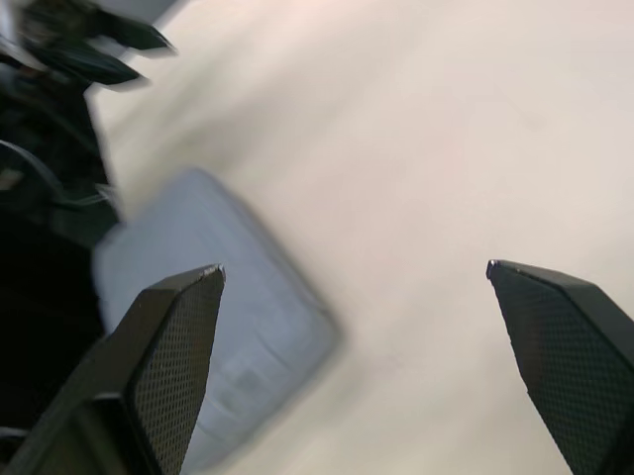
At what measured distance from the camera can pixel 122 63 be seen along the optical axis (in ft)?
1.050

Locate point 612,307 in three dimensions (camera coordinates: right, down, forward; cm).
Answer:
(5.0, 1.2, 6.7)

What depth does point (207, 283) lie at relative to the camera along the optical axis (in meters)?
0.089

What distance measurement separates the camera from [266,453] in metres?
0.199

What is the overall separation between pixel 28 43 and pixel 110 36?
65 millimetres

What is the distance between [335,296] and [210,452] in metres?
0.107

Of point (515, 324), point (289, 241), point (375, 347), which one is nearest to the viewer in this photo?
point (515, 324)

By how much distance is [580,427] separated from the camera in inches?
2.63

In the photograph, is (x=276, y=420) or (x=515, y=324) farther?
(x=276, y=420)

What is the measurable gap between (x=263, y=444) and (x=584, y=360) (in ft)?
0.588

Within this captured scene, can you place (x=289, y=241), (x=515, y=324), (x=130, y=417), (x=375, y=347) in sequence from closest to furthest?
(x=130, y=417) → (x=515, y=324) → (x=375, y=347) → (x=289, y=241)

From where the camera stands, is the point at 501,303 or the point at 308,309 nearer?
the point at 501,303

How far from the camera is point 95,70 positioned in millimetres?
316

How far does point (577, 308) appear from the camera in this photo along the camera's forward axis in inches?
2.65

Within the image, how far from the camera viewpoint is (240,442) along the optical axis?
20.7 cm

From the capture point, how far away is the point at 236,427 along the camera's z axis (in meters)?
0.207

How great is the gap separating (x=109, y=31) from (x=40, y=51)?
0.061 m

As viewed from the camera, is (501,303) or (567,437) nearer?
(567,437)

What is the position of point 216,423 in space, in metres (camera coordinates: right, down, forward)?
(-0.057, 0.100, 0.208)

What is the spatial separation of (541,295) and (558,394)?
0.73 inches

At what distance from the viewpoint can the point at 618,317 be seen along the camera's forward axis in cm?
6.5

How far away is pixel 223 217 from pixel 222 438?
0.470ft

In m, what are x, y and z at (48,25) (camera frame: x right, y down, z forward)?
(-0.217, -0.167, 0.304)
